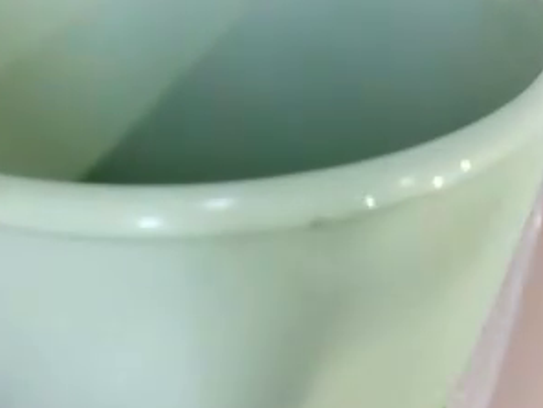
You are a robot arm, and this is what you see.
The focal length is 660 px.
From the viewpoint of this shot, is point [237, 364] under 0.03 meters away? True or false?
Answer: false
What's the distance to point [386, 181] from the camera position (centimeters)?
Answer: That's 5.0 centimeters.
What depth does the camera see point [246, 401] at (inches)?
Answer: It's about 2.5 inches away.
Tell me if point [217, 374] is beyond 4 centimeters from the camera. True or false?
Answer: true
